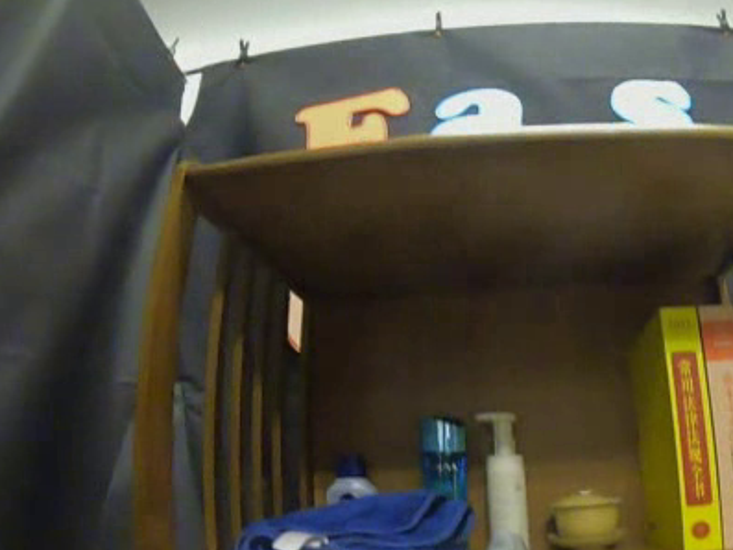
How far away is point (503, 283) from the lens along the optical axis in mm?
733

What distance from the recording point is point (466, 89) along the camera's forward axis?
5.698ft

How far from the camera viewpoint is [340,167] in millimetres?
486

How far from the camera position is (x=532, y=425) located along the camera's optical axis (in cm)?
68.6

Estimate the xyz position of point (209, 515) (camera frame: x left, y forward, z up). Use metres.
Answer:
(0.150, 0.481, -0.229)

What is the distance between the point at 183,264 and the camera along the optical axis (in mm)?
507

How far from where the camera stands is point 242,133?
1.810 meters

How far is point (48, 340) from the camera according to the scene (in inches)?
37.93

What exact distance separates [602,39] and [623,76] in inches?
9.03

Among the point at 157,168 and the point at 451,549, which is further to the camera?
the point at 157,168

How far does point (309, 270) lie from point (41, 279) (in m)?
0.594

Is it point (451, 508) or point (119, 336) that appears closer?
point (451, 508)

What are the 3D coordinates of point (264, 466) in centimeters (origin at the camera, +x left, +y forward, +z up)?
(11.8, 61.6, -22.6)

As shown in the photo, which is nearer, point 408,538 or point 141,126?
point 408,538

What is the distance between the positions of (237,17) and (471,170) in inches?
104.58

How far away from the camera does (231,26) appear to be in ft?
8.564

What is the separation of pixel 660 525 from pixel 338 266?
484 millimetres

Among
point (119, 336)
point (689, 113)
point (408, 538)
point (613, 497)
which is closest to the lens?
point (408, 538)

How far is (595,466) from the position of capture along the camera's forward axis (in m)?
0.644

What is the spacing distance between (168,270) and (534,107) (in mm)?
1427

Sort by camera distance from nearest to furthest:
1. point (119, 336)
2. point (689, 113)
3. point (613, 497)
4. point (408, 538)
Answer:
point (408, 538) → point (613, 497) → point (119, 336) → point (689, 113)

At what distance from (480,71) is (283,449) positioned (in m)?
1.521

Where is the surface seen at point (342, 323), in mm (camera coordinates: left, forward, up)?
(33, 806, -73)
